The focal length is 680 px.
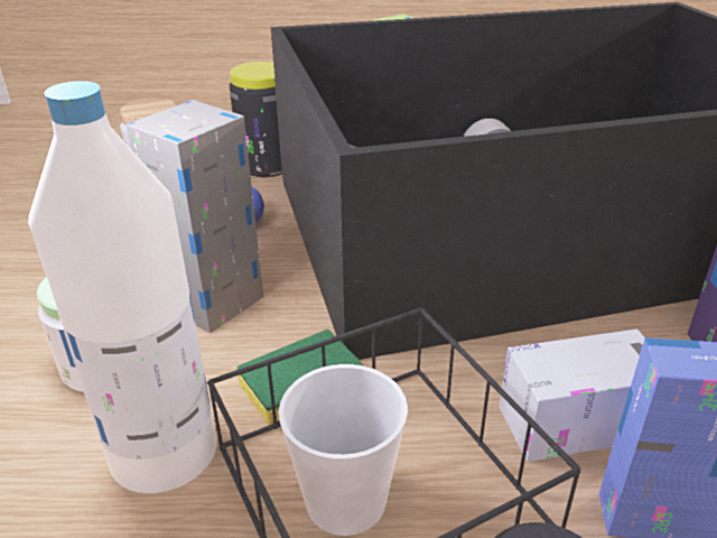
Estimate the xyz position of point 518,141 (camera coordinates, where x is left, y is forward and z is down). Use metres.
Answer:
(-0.137, 0.574, -0.109)

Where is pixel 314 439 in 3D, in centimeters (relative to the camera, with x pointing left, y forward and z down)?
(3.4, 52.6, 13.3)

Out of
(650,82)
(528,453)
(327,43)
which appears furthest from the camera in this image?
(650,82)

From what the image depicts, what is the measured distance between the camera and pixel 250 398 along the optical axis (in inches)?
24.32

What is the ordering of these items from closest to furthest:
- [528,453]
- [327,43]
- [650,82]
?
[528,453] → [327,43] → [650,82]

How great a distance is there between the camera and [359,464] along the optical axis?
17.51 inches

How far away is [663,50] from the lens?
3.298ft

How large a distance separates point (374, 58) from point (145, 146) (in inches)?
15.67

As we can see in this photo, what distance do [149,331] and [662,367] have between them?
0.334m

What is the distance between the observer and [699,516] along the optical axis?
0.475 m

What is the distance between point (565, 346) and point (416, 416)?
0.474ft

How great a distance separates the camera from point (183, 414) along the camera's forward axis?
0.513 m

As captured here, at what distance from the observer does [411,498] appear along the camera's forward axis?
53.2cm

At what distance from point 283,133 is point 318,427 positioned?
1.553 ft

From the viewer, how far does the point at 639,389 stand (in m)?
0.446

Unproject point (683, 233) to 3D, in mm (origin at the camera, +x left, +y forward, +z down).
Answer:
(-334, 682, -36)

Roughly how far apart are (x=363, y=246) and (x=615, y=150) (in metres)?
0.244

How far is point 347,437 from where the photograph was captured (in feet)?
1.766

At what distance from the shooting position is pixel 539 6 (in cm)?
187.8

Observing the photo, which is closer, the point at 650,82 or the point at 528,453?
the point at 528,453

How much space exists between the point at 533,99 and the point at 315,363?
0.586 meters

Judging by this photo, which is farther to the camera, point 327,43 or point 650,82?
point 650,82
